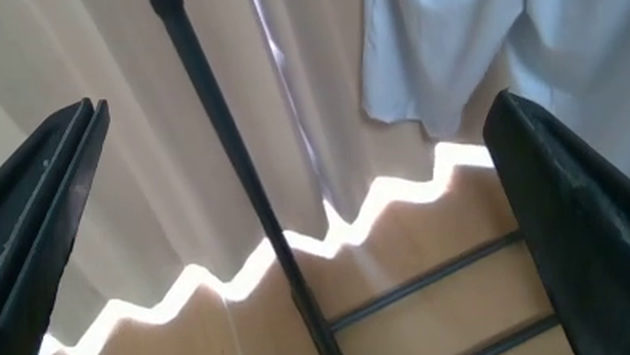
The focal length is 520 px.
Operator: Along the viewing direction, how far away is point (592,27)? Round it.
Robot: Its depth is about 0.53 m.
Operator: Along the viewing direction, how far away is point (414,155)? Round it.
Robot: Its depth is about 0.98 m.
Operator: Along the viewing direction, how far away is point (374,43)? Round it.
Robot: Its depth is about 0.74 m.
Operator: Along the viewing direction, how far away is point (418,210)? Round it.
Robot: Its depth is about 1.08 m.
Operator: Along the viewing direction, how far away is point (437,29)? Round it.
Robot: Its depth is about 0.66 m.
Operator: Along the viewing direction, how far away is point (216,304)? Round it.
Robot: Its depth is about 1.03 m.
